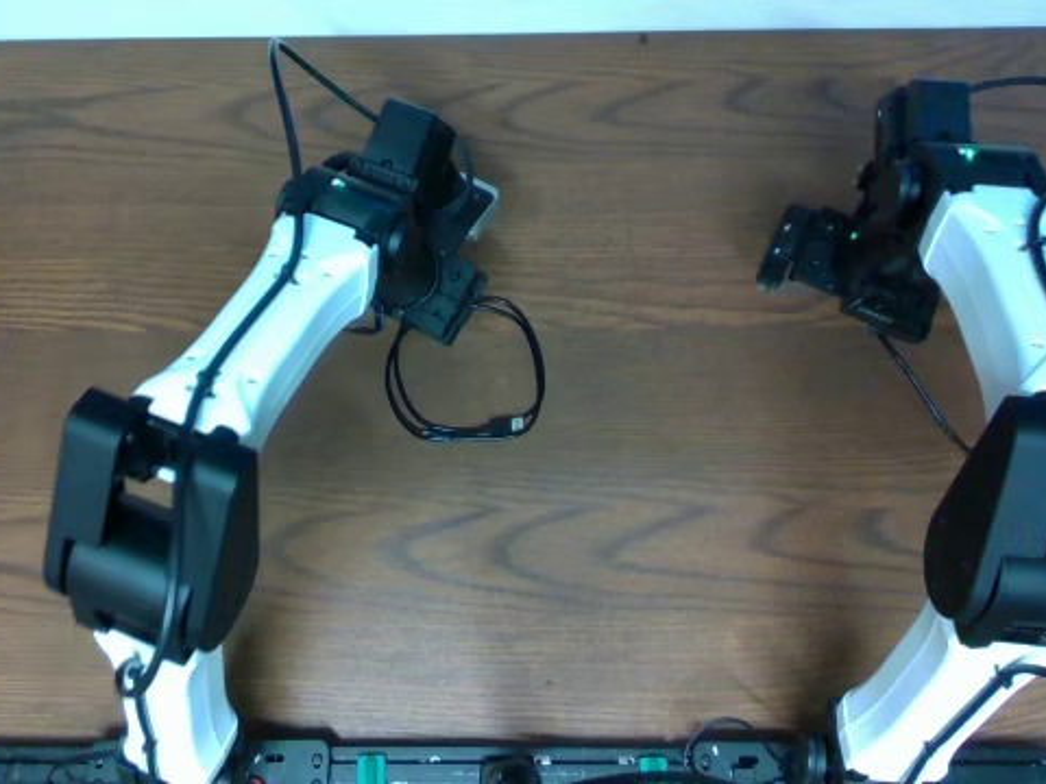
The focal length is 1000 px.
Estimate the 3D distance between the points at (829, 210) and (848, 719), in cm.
38.8
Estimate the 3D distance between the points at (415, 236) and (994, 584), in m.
0.38
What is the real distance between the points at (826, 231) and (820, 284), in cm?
4.4
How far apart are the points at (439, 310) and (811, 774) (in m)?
0.43
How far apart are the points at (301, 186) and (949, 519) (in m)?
0.41
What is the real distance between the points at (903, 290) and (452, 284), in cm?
35.5
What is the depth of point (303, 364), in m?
0.56
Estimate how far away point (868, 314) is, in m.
0.79
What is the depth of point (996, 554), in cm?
47.6
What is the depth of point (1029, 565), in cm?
48.1
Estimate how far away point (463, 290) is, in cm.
77.1
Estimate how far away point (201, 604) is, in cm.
48.1
